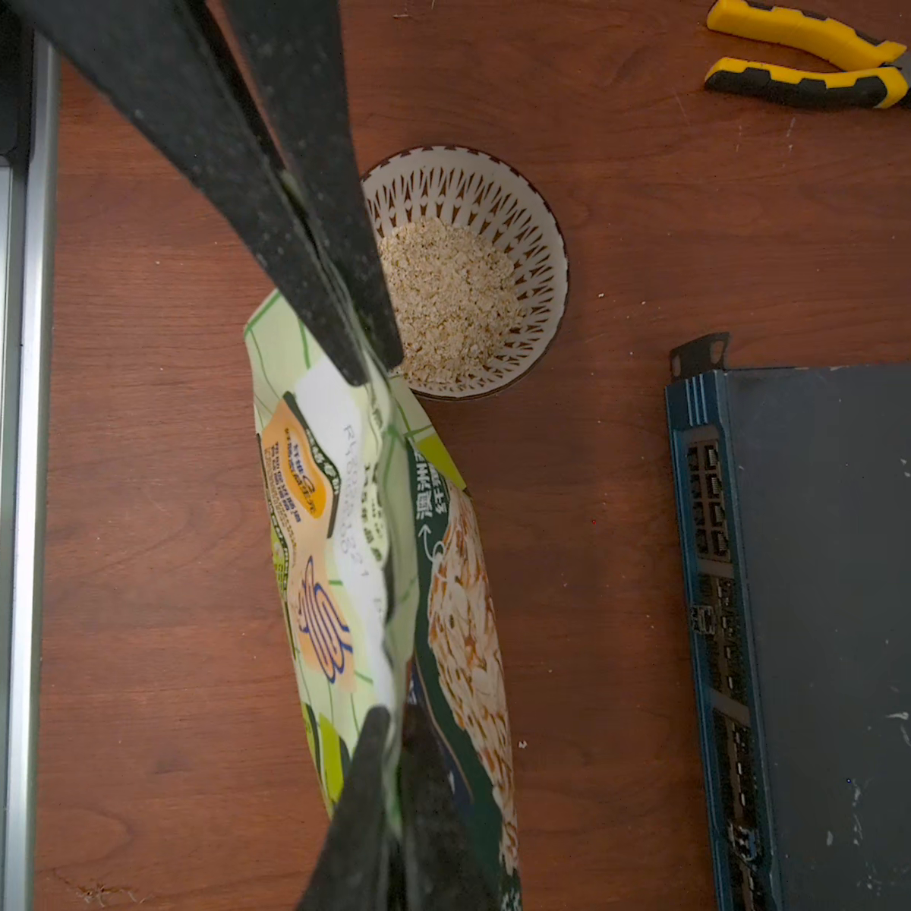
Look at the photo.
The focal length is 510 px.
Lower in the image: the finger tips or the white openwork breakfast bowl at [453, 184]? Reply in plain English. In the image, the finger tips appear lower than the white openwork breakfast bowl at [453, 184].
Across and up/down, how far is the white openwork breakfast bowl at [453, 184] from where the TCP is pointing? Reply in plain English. To face the white openwork breakfast bowl head-on, the hand should translate 1.0 inches to the right and 3.3 inches up.
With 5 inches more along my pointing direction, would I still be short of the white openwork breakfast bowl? Yes
